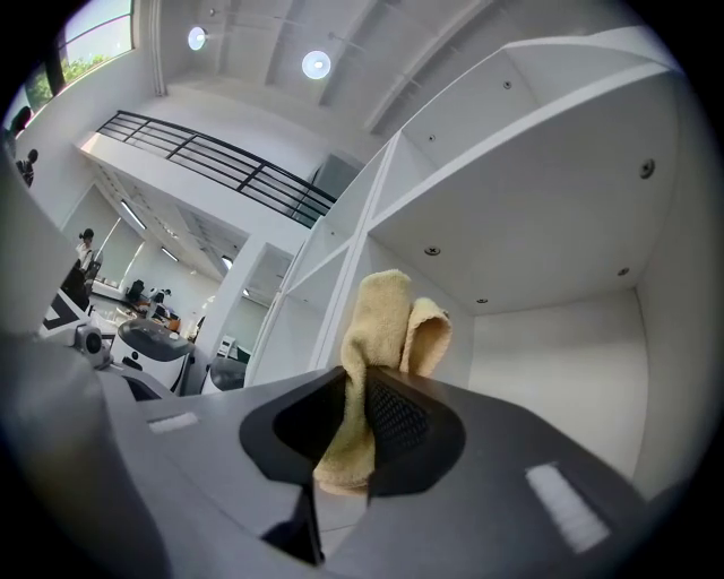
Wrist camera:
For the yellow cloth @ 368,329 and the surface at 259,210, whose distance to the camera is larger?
It would be the surface at 259,210.
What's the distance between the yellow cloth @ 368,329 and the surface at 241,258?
Estimated: 2067 mm.
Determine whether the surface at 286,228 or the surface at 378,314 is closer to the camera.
Going with the surface at 378,314.
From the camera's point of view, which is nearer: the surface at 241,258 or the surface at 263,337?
Pretty sure it's the surface at 263,337.
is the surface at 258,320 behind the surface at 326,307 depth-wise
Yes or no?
yes
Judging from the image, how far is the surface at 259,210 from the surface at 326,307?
~2080 mm
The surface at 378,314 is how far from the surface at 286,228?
~2240 mm
